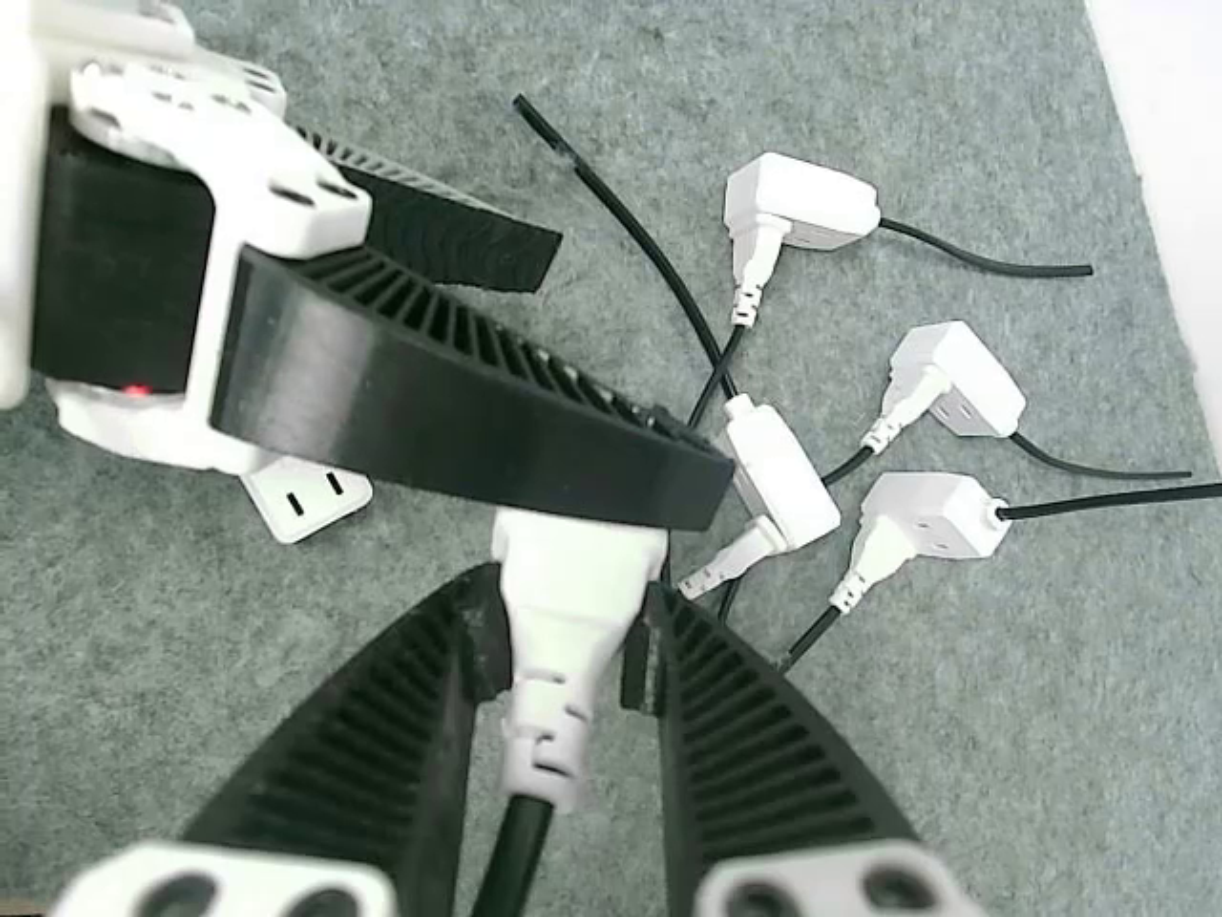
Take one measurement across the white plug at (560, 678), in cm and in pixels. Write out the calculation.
True size ~ 3.8 cm
Opposite edges: (543, 801), (582, 523)
Size in the image = sqrt((582 - 543)**2 + (801 - 523)**2) = 281 px
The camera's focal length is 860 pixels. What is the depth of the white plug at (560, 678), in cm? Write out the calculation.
Distance from the camera = focal length * true size / size in the image = 860 * 3.8 / 281 = 11.6 cm
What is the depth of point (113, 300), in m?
0.107
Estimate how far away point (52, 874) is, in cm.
23.8
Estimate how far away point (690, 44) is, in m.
0.323
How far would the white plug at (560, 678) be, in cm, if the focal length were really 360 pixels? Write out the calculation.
Distance from the camera = focal length * true size / size in the image = 360 * 3.8 / 281 = 4.9 cm
